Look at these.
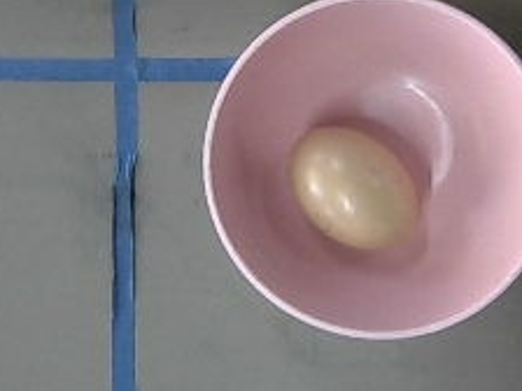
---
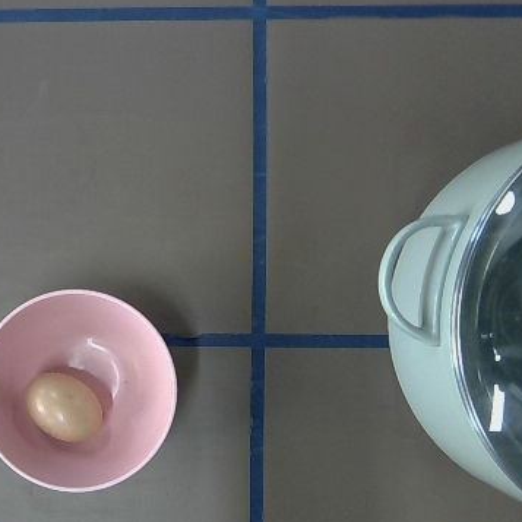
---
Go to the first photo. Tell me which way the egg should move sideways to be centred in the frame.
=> left
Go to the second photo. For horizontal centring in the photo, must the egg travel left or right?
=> right
